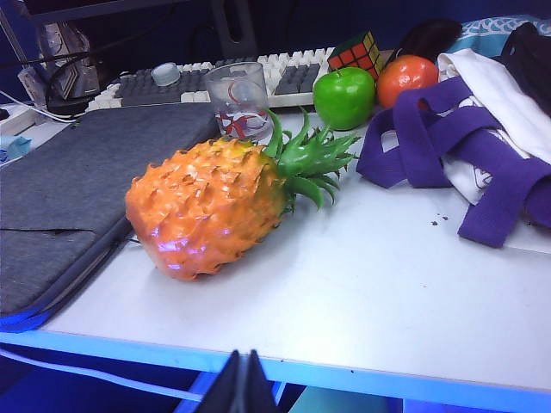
- Work out which of the pineapple seen at (210, 207) and the keyboard seen at (194, 83) is closer to the camera.
- The pineapple.
- From the green apple seen at (345, 96), how far is the keyboard seen at (194, 83)? No need to be exact.
- 30 centimeters.
- Determine the physical width of the green apple seen at (345, 96). No need to be exact.
- 8 centimeters.
- For the log: distance between the pineapple seen at (210, 207) and the gray bag seen at (69, 198)? No need to be exact.
- 25 centimeters.
